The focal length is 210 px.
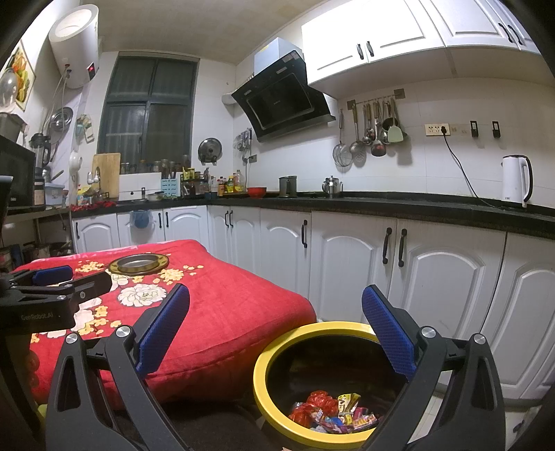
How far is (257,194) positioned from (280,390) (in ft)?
4.033

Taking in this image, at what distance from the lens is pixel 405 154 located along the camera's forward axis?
3.369ft

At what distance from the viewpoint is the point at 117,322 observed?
25.8 centimetres

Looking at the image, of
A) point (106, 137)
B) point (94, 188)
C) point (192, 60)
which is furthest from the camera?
point (192, 60)

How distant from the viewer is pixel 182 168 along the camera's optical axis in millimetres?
2186

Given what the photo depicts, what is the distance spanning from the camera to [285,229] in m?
1.076

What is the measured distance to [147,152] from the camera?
6.533 feet

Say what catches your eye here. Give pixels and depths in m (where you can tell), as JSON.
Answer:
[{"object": "black countertop", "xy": [416, 203], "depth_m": 0.573}, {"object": "white electric kettle", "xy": [517, 180]}, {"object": "trash", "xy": [333, 411]}]

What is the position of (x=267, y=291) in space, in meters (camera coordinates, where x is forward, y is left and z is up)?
(0.425, 0.018, -0.130)

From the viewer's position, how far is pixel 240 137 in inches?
91.92

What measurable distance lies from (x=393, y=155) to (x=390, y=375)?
1.183m

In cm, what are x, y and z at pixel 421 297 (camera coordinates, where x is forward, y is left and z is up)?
(56.3, -48.5, -23.3)

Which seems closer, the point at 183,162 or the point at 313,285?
the point at 313,285

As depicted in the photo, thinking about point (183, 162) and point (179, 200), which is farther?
point (183, 162)

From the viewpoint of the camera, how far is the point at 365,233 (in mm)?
730

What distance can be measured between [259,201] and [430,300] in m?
0.987

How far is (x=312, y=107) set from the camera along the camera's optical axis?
4.492 feet

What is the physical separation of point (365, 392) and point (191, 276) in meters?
0.496
